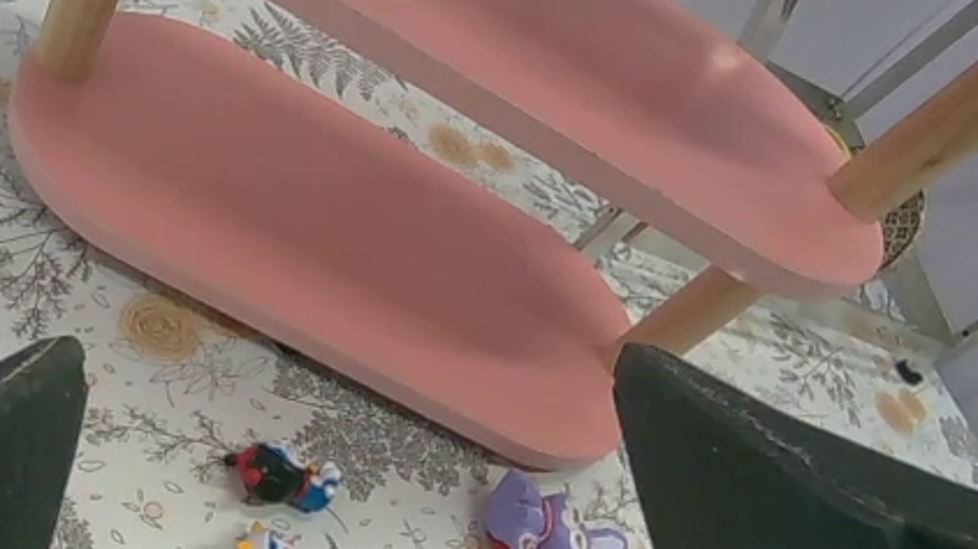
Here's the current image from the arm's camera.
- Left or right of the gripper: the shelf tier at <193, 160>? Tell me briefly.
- Left, as far as I can tell.
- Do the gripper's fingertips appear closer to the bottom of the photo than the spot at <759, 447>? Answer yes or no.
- No.
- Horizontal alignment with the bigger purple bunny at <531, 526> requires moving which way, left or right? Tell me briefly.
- The answer is right.
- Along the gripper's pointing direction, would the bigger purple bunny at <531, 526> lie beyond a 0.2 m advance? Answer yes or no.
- no
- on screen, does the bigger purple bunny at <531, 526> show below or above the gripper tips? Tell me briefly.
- In the 2D image, the bigger purple bunny at <531, 526> is below the gripper tips.
